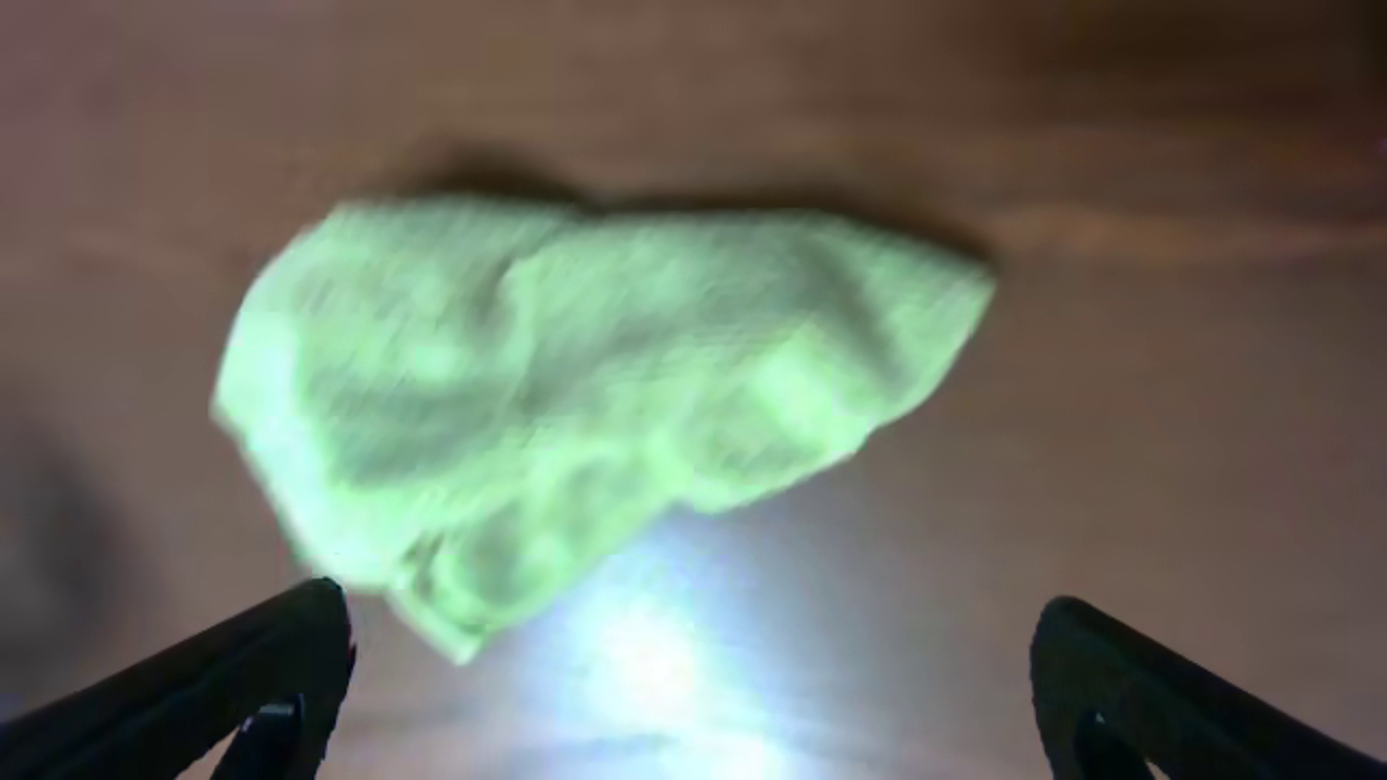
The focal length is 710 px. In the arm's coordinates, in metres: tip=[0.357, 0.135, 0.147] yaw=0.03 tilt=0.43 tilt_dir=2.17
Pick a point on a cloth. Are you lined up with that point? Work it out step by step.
Cloth: at (523, 371)
Going straight down, the gripper lands at: (792, 465)
Error right in the picture ≈ -0.095 m
Error up in the picture ≈ 0.029 m
Picture right, in the arm's axes = (cos(yaw), sin(yaw)) = (cos(0.03), sin(0.03)) = (1.000, 0.030)
Picture up, in the arm's axes = (-sin(yaw), cos(yaw)) = (-0.030, 1.000)
Move = error right · picture right + error up · picture up = -0.095 · (1.000, 0.030) + 0.029 · (-0.030, 1.000) = (-0.096, 0.026) m
New position = tip + move = (0.357, 0.135) + (-0.096, 0.026) = (0.261, 0.161) m
Length of the move = √((-0.096)² + 0.026²) = 0.099 m
Lined up (within 0.02 m)? 0.099 ≥ 0.02, so no
